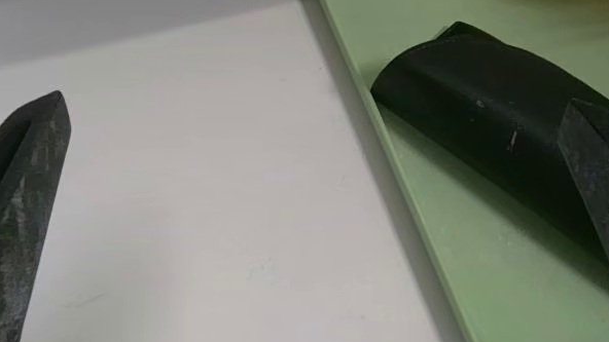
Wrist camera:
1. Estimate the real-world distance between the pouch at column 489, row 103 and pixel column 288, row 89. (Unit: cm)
9.8
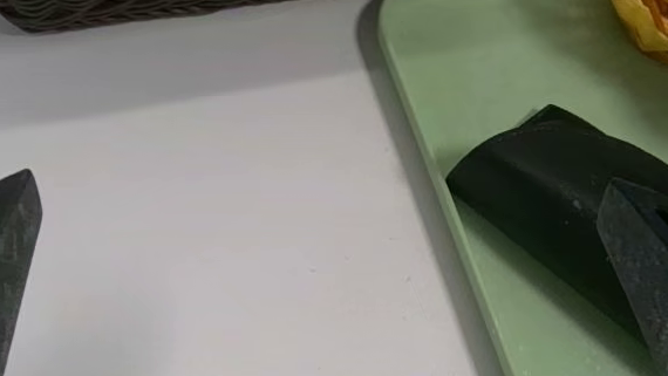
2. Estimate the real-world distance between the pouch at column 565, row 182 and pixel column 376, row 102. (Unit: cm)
9.6
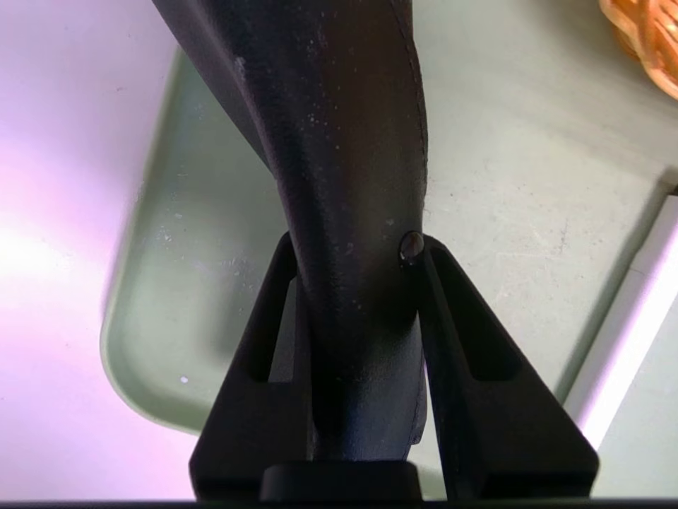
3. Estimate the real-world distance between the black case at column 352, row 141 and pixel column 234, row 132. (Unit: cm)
9.8
